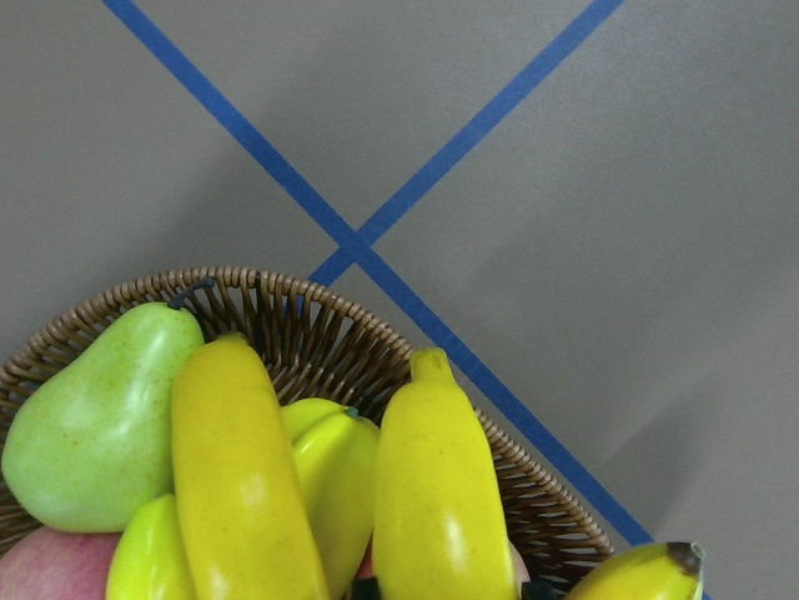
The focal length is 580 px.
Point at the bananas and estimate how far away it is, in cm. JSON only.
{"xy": [432, 494], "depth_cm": 14.3}
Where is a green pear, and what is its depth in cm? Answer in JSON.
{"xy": [95, 418], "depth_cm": 20.3}
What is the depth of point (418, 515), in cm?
14.1
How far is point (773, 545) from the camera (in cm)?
28.6
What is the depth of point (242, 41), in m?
0.270
